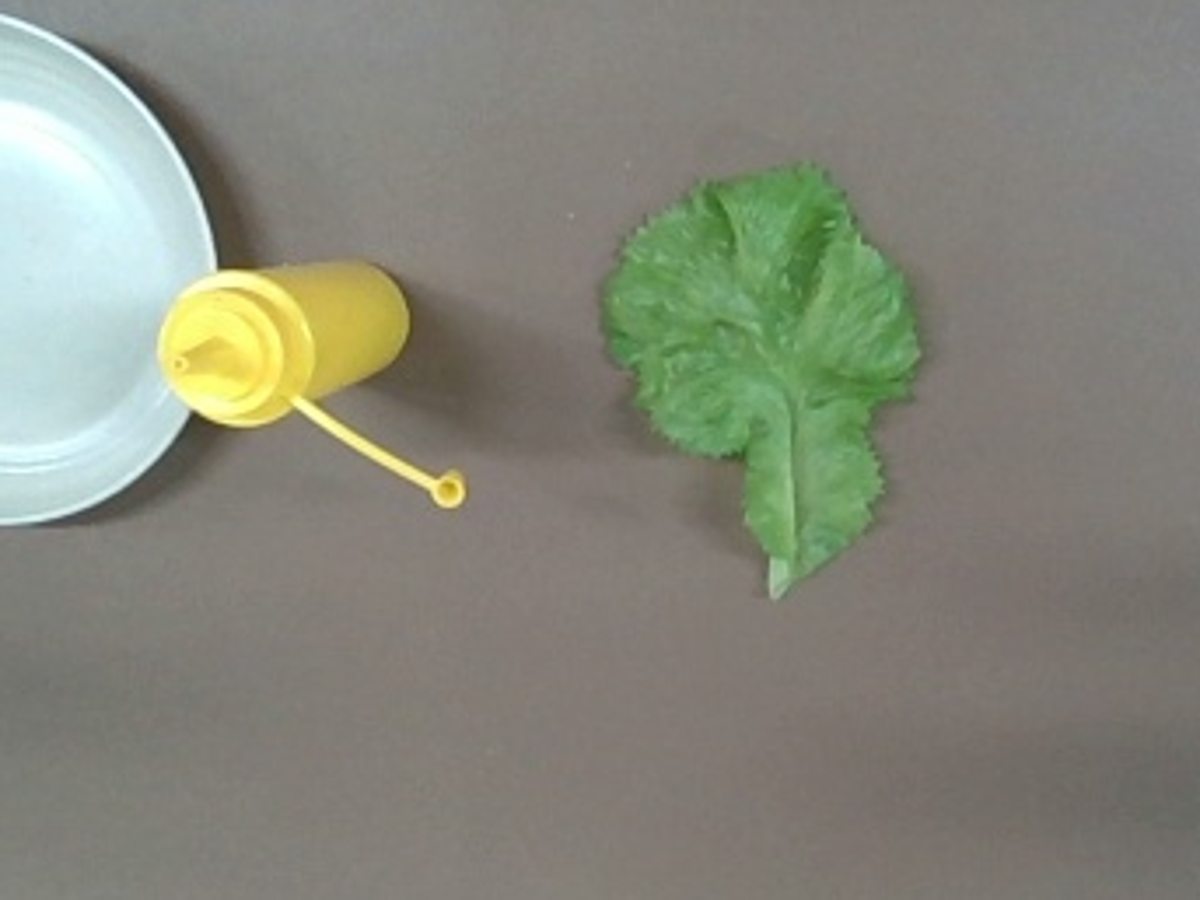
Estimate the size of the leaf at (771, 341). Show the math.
Real size ≈ 13.8 cm
Edge pixels: (678, 208), (879, 495)
Apparent size = √((879 - 678)² + (495 - 208)²) = 350 px
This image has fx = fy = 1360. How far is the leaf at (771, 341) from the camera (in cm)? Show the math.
Depth = focal length · real size / apparent size = 1360 · 13.8 / 350 = 53.6 cm
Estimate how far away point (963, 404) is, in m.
0.553
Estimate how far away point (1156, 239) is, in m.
0.535
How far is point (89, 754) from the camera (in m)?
0.597
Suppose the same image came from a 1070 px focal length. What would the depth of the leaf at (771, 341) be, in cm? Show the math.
Depth = focal length · real size / apparent size = 1070 · 13.8 / 350 = 42.2 cm
